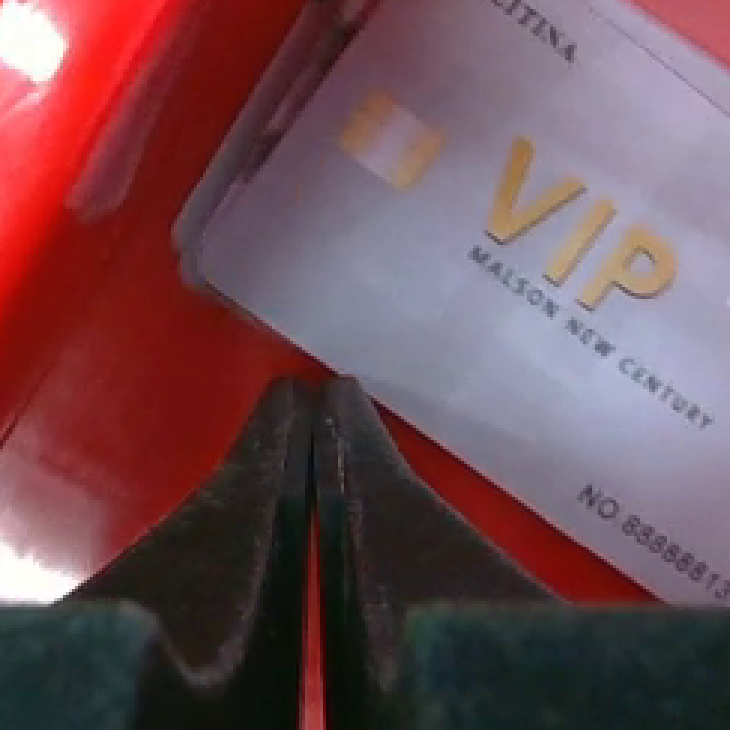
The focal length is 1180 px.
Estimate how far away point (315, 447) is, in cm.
11.9
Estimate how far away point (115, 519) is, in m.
0.152
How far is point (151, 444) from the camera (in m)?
0.151
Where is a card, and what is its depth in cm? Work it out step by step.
Location: (537, 222)
Edge pixels: (460, 455), (723, 74)
Apparent size = √((723 − 460)² + (455 − 74)²) = 463 px
True size ≈ 5.7 cm
Depth = focal length × true size / apparent size = 1180 × 5.7 / 463 = 14.5 cm
